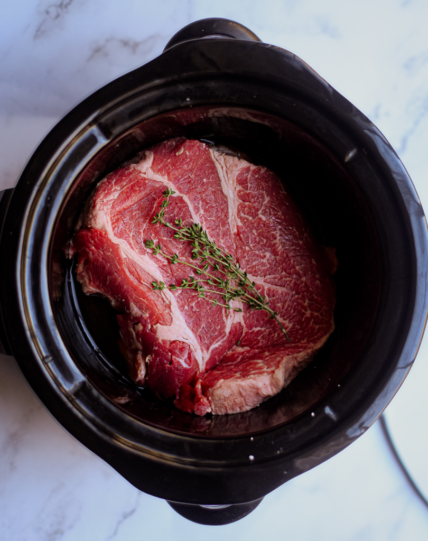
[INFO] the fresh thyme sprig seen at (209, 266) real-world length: 142mm
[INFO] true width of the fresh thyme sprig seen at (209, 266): 49mm
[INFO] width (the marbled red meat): 211mm
